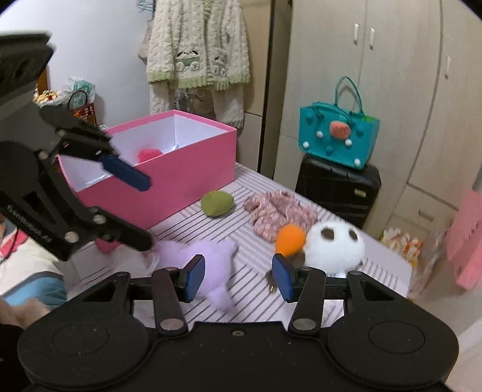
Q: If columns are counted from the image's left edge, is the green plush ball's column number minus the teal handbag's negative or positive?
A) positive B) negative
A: B)
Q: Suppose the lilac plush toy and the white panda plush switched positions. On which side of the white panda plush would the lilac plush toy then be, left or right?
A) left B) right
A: B)
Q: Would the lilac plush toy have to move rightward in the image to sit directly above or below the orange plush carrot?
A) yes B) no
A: A)
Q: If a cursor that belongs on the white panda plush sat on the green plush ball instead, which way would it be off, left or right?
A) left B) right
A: A)
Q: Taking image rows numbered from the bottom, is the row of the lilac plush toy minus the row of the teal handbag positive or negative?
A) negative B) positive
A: A)
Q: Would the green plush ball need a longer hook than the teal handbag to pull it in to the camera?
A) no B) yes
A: A)
